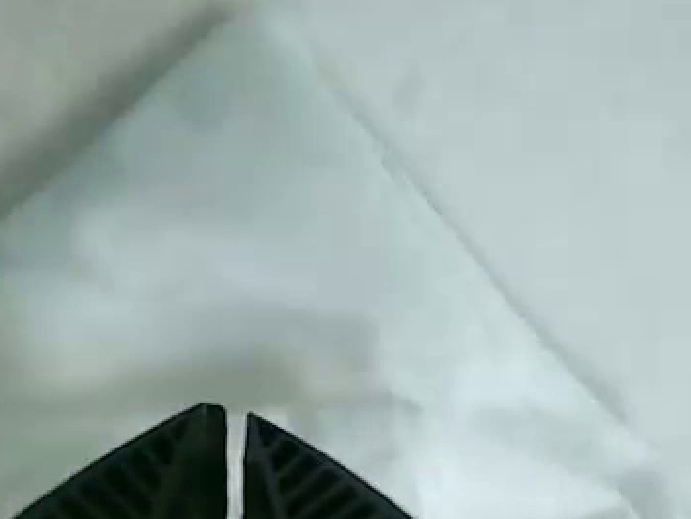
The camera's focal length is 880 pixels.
What's the z-distance of the white shirt at (214, 263) from the camera? Tell me briefly.
Maybe 7.8 inches.
does the spot at (361, 365) sit further than 3 inches away from the lens
(yes/no)
Yes.
For this image, determine the depth of the spot at (535, 24). Tell me briefly.
8.1 inches, roughly.
